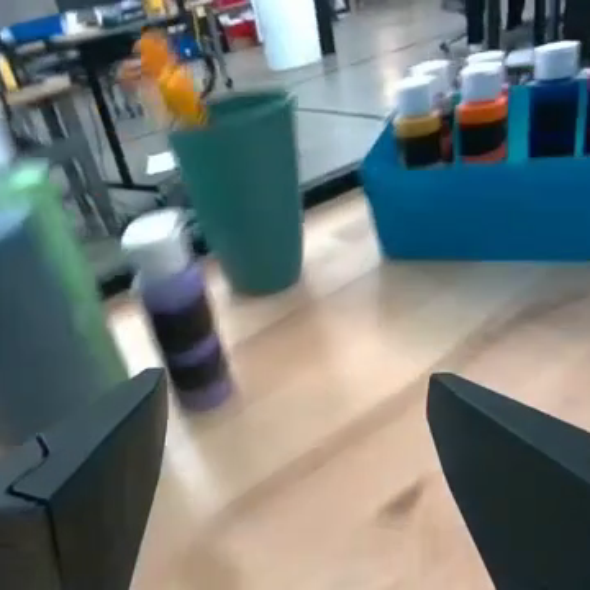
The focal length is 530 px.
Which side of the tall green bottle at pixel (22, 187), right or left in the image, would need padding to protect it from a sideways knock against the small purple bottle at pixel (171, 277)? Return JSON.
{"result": "right"}

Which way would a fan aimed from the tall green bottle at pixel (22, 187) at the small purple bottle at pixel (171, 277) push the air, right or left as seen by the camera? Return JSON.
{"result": "right"}

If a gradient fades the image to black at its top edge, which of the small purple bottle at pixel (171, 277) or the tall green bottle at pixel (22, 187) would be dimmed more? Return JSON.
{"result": "the tall green bottle"}

